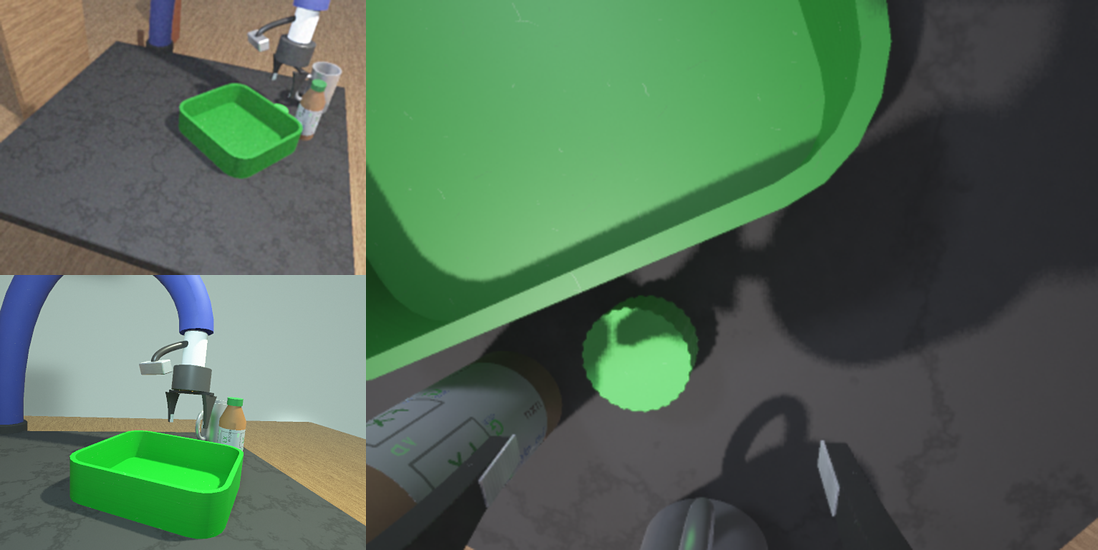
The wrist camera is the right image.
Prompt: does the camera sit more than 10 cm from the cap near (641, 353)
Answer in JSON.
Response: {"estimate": true}

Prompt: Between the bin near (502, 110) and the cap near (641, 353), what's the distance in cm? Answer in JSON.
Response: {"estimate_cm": 11.3}

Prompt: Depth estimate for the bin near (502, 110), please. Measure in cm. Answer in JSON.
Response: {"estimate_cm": 16.4}

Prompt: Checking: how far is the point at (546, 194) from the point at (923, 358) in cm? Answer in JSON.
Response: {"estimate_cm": 17.8}

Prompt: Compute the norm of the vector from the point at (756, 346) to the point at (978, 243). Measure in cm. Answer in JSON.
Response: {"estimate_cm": 9.9}

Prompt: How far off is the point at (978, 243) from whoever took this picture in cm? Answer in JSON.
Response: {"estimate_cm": 16.6}

